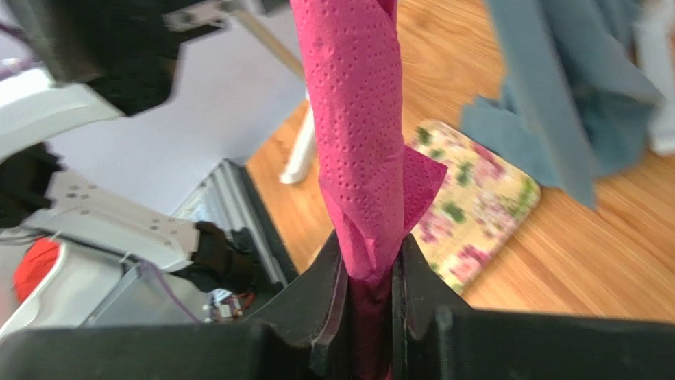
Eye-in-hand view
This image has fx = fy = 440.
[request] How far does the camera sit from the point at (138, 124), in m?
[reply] Roughly 0.863 m.
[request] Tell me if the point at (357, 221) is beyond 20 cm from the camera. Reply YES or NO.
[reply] NO
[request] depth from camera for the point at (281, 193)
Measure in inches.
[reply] Looks like 32.0 in.
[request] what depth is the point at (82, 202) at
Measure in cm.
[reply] It's 53.0 cm away.
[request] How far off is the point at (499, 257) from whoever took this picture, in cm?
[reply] Roughly 50.8 cm from the viewpoint.
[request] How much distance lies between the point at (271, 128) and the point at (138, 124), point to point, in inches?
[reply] 10.0 in
